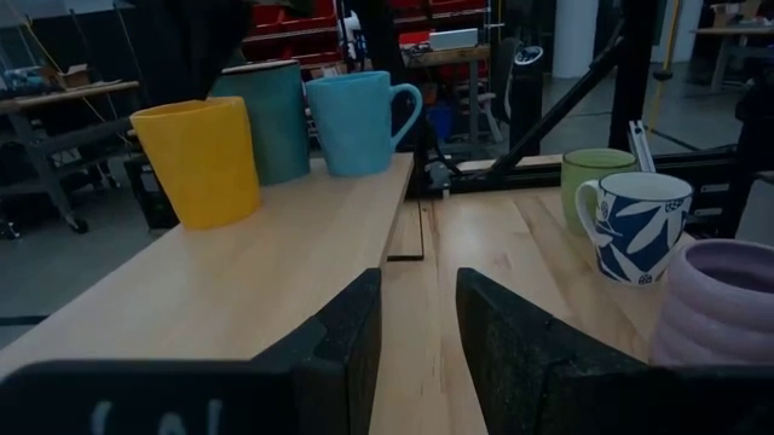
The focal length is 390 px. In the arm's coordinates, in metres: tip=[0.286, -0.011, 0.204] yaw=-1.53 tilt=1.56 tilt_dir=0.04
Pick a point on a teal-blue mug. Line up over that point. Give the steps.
Teal-blue mug: pixel (267, 85)
Spot straight below the gripper: (434, 434)
Gap right in the image ≈ -0.122 m
Gap up in the image ≈ 0.295 m
Image right, in the arm's axes = (cos(yaw), sin(yaw)) = (cos(-1.53), sin(-1.53)) = (0.041, -0.999)
Image up, in the arm's axes = (-sin(yaw), cos(yaw)) = (0.999, 0.041)
Move = gap right · image right + gap up · image up = -0.122 · (0.041, -0.999) + 0.295 · (0.999, 0.041) = (0.290, 0.134) m
Goal = tip + move = (0.286, -0.011) + (0.290, 0.134) = (0.576, 0.123) m
Distance to move = √(0.290² + 0.134²) = 0.319 m
Lined up before moving (within 0.02 m)? 0.319 ≥ 0.02, so no
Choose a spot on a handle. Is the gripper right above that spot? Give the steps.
Handle: pixel (589, 185)
Spot straight below the gripper: (434, 434)
Gap right in the image ≈ 0.212 m
Gap up in the image ≈ 0.339 m
Image right, in the arm's axes = (cos(yaw), sin(yaw)) = (cos(-1.53), sin(-1.53)) = (0.041, -0.999)
Image up, in the arm's axes = (-sin(yaw), cos(yaw)) = (0.999, 0.041)
Move = gap right · image right + gap up · image up = 0.212 · (0.041, -0.999) + 0.339 · (0.999, 0.041) = (0.347, -0.198) m
Goal = tip + move = (0.286, -0.011) + (0.347, -0.198) = (0.633, -0.209) m
Distance to move = √(0.347² + (-0.198)²) = 0.400 m
Lined up (within 0.02 m)? 0.400 ≥ 0.02, so no
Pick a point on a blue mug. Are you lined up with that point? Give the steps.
Blue mug: pixel (643, 198)
Spot straight below the gripper: (434, 434)
Gap right in the image ≈ 0.231 m
Gap up in the image ≈ 0.268 m
Image right, in the arm's axes = (cos(yaw), sin(yaw)) = (cos(-1.53), sin(-1.53)) = (0.041, -0.999)
Image up, in the arm's axes = (-sin(yaw), cos(yaw)) = (0.999, 0.041)
Move = gap right · image right + gap up · image up = 0.231 · (0.041, -0.999) + 0.268 · (0.999, 0.041) = (0.277, -0.220) m
Goal = tip + move = (0.286, -0.011) + (0.277, -0.220) = (0.563, -0.231) m
Distance to move = √(0.277² + (-0.220)²) = 0.354 m
Lined up (within 0.02 m)? 0.354 ≥ 0.02, so no
